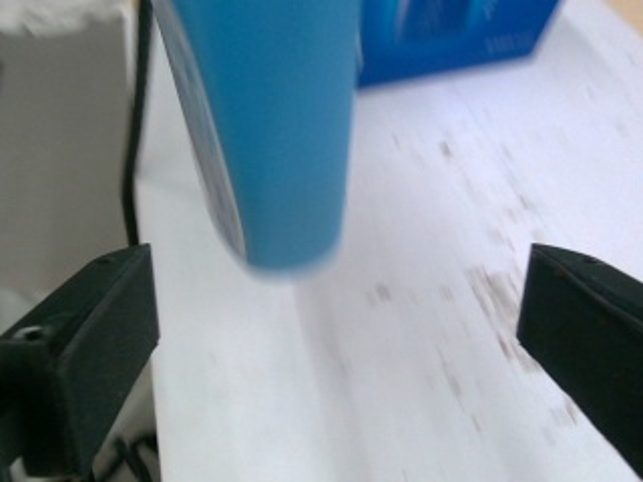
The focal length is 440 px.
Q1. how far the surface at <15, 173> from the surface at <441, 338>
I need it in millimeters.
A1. 1328

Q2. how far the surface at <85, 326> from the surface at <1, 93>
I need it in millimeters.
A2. 1701

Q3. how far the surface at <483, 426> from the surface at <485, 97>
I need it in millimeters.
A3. 283

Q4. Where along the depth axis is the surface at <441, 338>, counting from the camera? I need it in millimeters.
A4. 290

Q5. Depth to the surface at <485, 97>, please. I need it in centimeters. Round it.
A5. 40

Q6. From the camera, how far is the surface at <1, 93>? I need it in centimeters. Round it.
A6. 135

